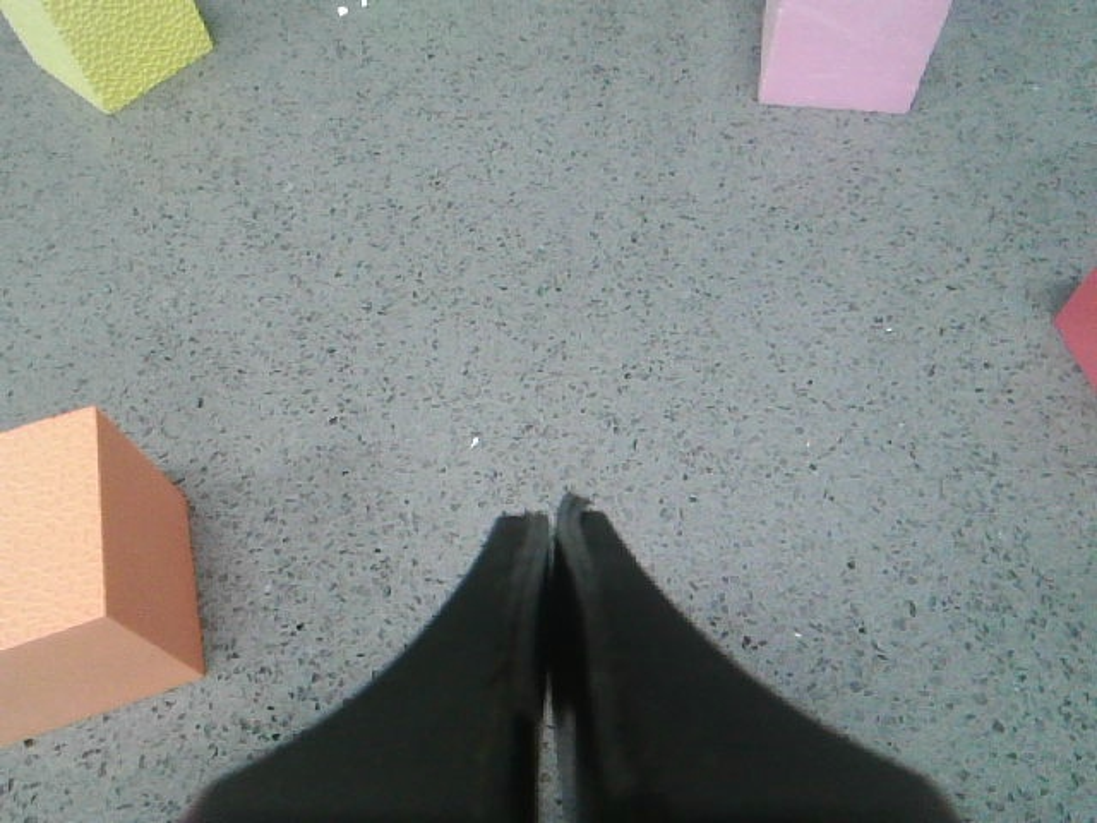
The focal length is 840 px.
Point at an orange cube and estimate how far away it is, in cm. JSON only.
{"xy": [100, 633], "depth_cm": 20.1}
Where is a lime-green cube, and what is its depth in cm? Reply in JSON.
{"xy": [108, 50], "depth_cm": 36.5}
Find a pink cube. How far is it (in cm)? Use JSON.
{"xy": [832, 52], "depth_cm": 34.0}
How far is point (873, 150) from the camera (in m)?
0.349
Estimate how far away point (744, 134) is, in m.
0.357
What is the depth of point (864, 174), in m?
0.341
